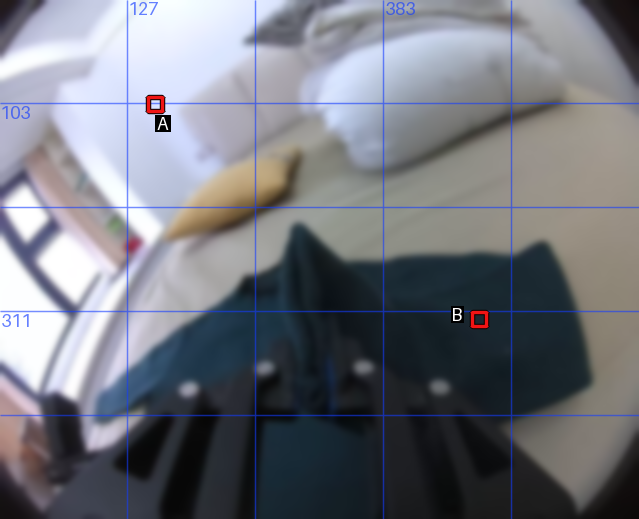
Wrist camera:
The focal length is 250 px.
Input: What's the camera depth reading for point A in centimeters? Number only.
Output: 147.3
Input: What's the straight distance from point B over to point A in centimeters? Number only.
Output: 241.4
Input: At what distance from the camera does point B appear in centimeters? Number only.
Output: 13.3
